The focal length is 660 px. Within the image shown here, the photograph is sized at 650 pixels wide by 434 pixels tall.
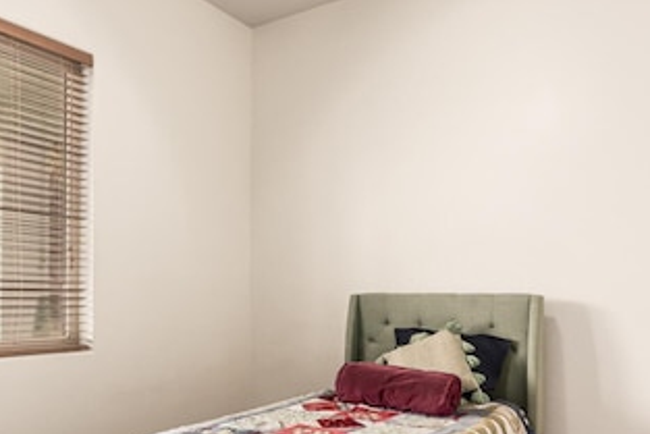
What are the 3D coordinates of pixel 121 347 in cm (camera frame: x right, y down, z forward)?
(-111, 71, 343)

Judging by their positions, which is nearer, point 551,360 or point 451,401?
point 451,401

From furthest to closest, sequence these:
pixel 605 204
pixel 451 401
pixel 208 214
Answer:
pixel 208 214 > pixel 605 204 > pixel 451 401

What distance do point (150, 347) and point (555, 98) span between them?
2.52 m

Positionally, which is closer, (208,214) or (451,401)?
(451,401)

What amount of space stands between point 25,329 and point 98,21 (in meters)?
1.66

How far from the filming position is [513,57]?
3.72 m

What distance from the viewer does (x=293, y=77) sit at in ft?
14.7

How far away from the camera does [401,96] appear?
4037 mm

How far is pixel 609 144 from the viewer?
343 cm

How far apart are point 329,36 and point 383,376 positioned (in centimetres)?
230

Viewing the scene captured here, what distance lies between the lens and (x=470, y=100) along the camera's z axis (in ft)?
12.5

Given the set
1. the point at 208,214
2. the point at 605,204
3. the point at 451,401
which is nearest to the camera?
the point at 451,401

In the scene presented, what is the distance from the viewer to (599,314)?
3.37m

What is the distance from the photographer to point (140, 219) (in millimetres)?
3623

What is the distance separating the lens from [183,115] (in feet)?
13.2

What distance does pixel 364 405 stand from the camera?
9.93 feet

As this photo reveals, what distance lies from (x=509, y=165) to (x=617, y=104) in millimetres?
550

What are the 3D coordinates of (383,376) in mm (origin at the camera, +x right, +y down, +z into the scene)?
(262, 753, 3067)

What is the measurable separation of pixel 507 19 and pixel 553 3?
0.23 m

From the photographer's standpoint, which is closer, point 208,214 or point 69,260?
point 69,260

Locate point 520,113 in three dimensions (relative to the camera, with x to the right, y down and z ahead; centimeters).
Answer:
(99, -52, 367)

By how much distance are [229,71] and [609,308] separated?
8.86ft
